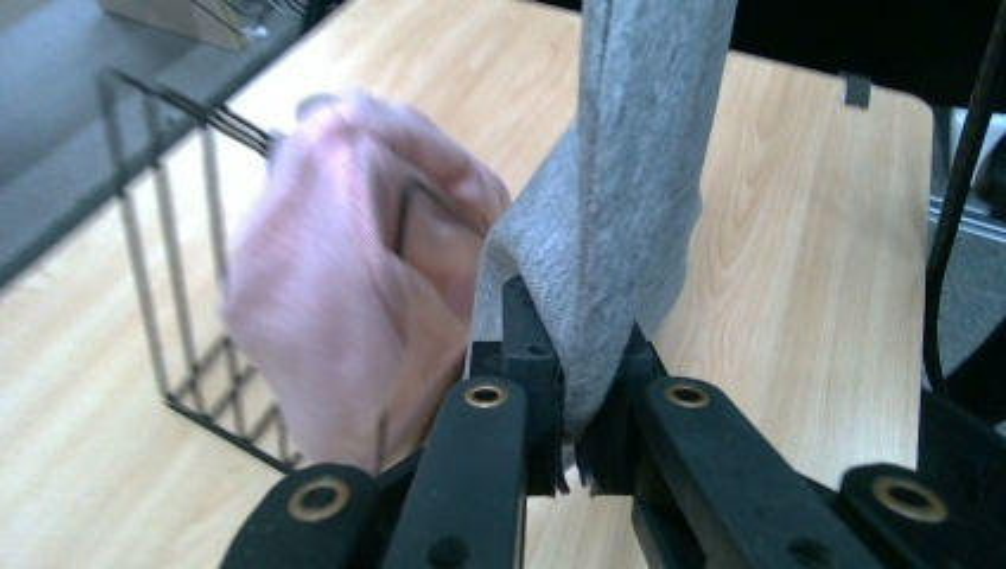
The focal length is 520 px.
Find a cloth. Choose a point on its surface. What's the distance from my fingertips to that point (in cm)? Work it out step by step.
Where the fingertips would meet: pixel (547, 318), depth ≈ 11.4 cm
Cloth: pixel (349, 290), depth ≈ 17.8 cm
Ahead = object depth − fingertip depth = 17.8 − 11.4 = 6.4 cm
Right of the fingertips ≈ -6.3 cm
Down from the fingertips ≈ -0.5 cm
Distance = √(ahead² + right² + down²) = √(6.4² + (-6.3)² + (-0.5)²) = 9.0 cm
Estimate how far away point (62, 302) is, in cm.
36.6
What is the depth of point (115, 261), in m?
0.39
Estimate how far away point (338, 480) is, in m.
0.06
